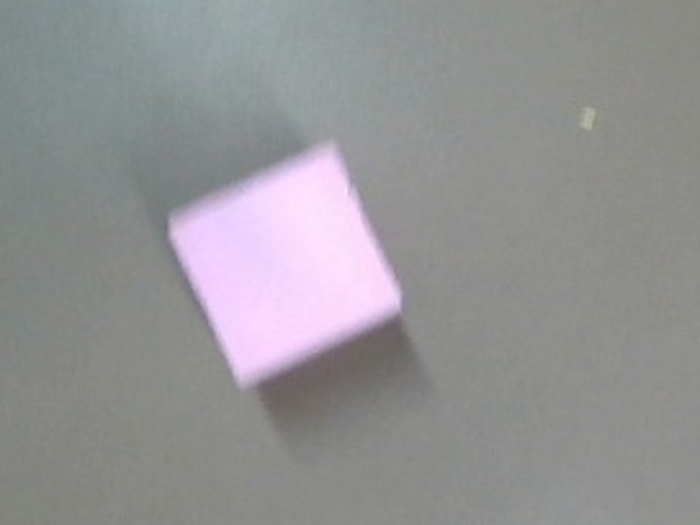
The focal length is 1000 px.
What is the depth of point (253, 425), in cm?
39.8
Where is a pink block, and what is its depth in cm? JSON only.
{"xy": [279, 253], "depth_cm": 34.0}
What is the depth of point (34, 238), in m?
0.39
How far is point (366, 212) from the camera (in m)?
0.40
